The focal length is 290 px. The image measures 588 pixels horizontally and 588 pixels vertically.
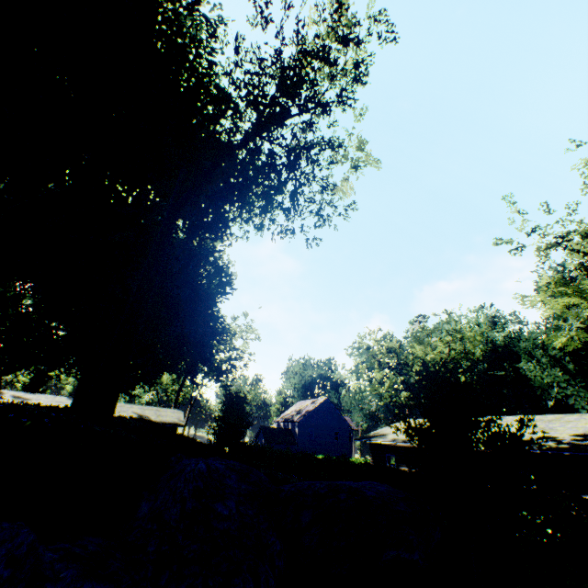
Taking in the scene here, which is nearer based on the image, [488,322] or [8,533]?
[8,533]

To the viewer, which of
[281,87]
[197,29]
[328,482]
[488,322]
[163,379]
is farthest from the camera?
[488,322]

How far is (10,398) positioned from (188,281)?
1073 inches

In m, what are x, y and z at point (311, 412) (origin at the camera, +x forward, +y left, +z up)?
(50.50, -3.08, -20.28)

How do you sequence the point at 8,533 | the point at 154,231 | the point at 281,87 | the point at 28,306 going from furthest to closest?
the point at 28,306, the point at 154,231, the point at 281,87, the point at 8,533

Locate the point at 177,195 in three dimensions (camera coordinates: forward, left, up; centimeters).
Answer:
(1295, 512, 435)

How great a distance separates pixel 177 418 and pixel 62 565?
3974 centimetres

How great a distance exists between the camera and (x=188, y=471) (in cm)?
590

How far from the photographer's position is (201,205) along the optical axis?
22453mm

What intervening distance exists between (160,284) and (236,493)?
25.7m

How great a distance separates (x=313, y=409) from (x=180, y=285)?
33.1 metres

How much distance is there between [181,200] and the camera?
12328 mm

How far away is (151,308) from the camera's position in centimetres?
2819

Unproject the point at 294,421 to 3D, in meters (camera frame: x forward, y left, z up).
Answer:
(49.62, -0.08, -21.48)

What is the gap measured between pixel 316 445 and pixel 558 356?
39614 mm

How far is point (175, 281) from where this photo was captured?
27.0m

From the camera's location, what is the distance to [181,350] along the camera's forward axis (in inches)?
1293

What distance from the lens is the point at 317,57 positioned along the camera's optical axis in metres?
11.4

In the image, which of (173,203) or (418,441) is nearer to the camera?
(418,441)

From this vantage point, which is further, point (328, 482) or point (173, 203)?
point (173, 203)

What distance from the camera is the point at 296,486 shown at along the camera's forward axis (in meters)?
6.22

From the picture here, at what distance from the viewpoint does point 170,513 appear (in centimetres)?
543

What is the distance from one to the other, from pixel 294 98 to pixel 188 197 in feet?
19.4
